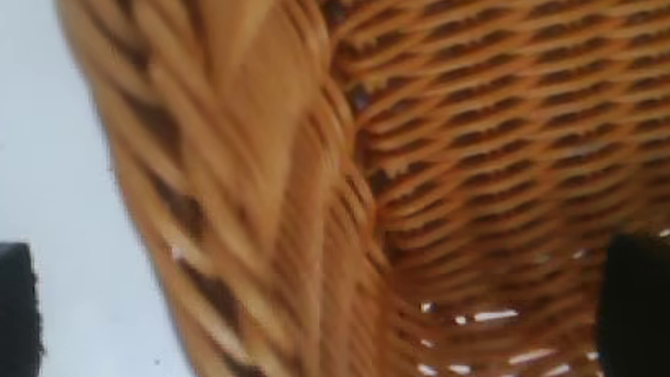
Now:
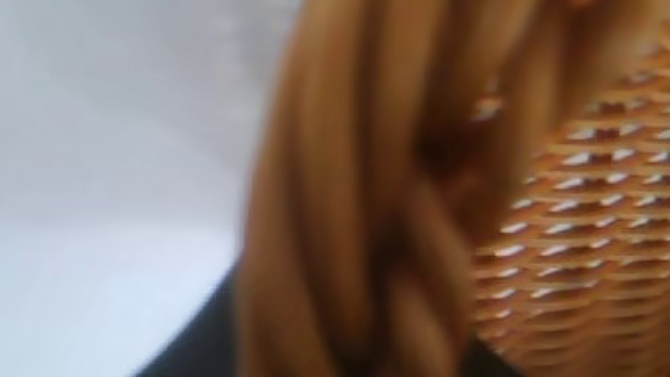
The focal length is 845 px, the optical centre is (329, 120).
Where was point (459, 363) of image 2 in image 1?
on the gripper
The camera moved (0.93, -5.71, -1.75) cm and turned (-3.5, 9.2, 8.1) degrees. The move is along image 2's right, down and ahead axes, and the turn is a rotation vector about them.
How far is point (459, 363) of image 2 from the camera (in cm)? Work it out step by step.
Same point in image 1: it moves with the camera, so can't triangulate
Estimated depth ≈ 8.4 cm
